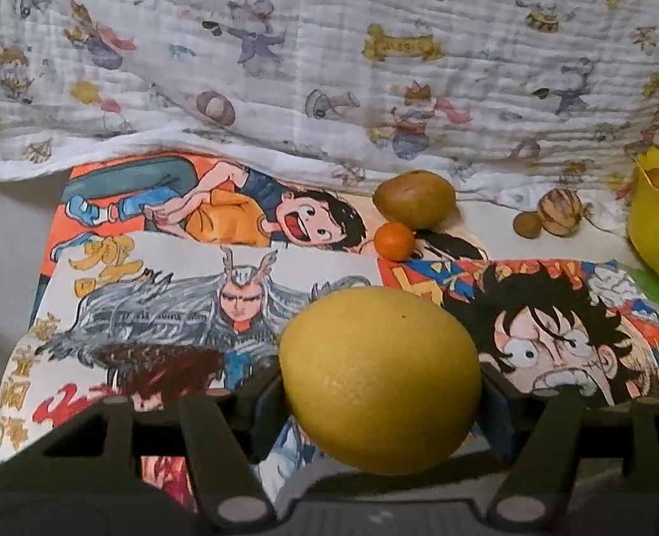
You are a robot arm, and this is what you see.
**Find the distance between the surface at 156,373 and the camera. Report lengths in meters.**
~0.260m

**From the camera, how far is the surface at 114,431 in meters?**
~0.083m

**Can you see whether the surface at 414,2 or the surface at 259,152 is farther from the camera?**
The surface at 259,152

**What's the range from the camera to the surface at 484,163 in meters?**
~0.467m

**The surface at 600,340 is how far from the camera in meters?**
~0.356m

